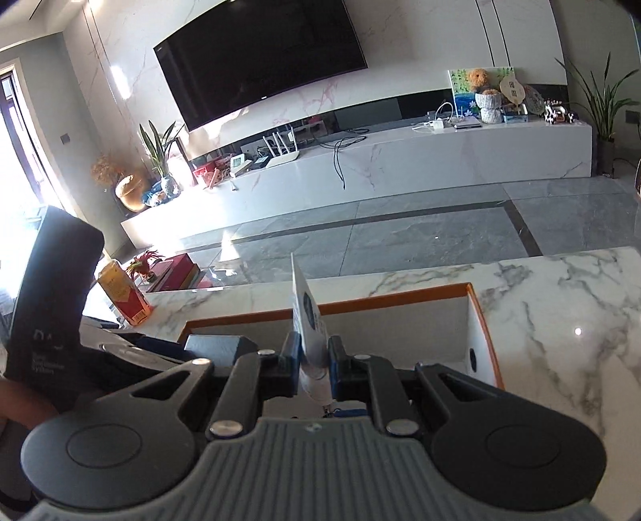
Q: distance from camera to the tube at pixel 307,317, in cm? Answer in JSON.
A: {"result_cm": 12.0}
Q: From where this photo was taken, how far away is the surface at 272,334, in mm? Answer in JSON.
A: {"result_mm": 294}
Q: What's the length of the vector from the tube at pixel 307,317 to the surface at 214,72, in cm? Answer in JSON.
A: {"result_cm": 182.4}
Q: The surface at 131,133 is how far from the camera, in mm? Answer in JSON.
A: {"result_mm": 1905}
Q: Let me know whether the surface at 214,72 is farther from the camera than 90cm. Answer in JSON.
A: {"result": true}
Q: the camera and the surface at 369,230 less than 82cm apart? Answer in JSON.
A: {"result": false}
